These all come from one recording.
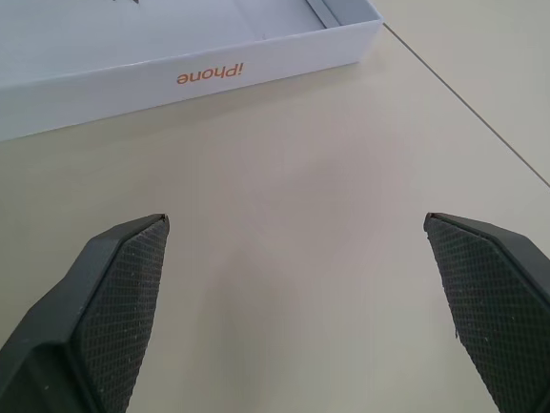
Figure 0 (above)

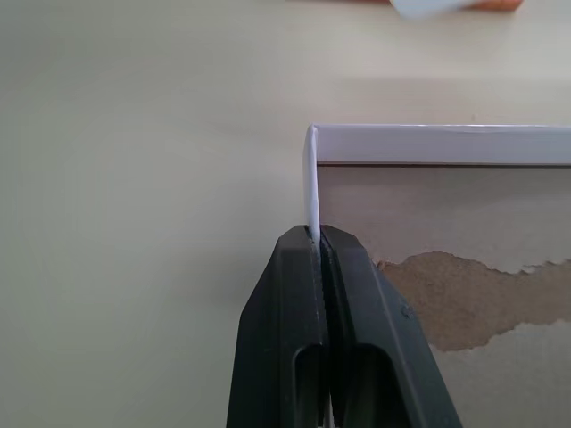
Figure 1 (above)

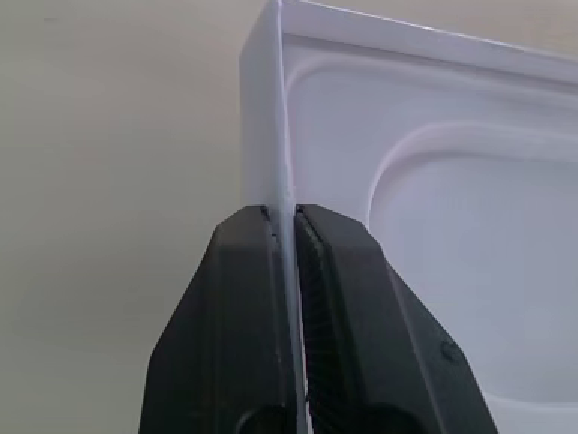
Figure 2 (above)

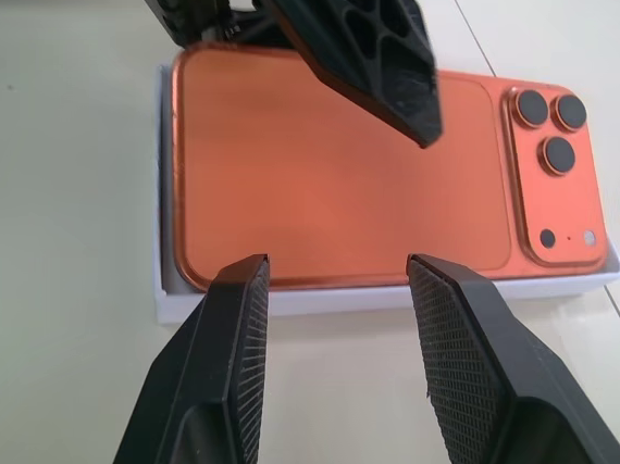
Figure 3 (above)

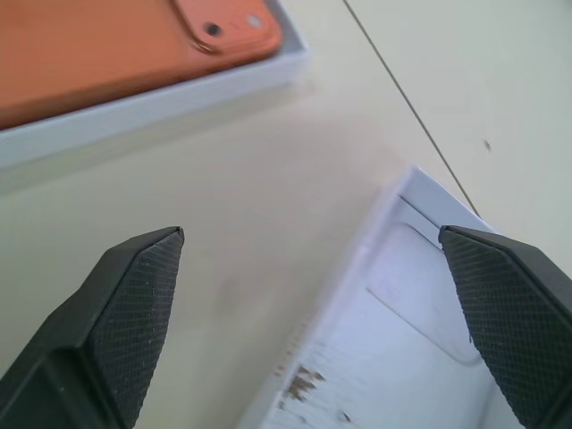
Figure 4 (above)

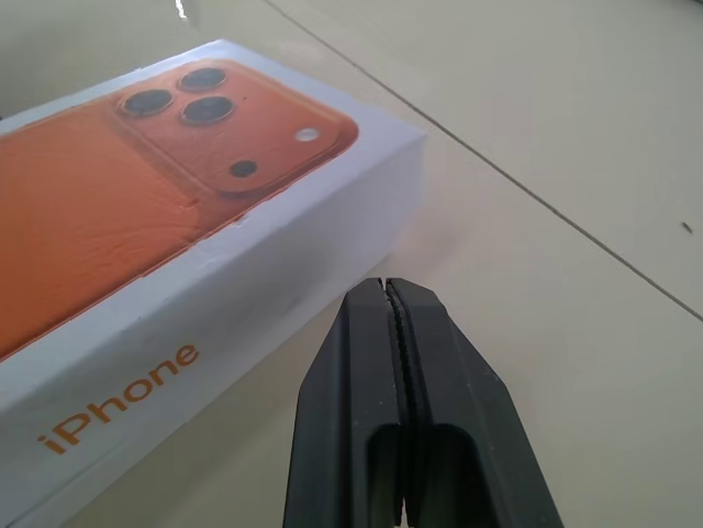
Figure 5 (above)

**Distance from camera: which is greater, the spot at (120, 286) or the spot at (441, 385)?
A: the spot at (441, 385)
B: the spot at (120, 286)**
B

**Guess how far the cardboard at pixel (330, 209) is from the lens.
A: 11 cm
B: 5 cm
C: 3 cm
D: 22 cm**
A

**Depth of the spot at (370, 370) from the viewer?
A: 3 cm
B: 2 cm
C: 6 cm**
C

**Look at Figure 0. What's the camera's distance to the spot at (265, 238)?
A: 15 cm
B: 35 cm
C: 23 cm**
A

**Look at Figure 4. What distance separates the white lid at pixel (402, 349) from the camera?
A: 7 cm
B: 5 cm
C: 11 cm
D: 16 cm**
D

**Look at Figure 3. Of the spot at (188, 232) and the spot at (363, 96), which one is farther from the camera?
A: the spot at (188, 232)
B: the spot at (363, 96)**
A

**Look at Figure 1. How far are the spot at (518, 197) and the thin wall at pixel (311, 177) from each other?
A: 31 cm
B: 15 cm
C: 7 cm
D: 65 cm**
C

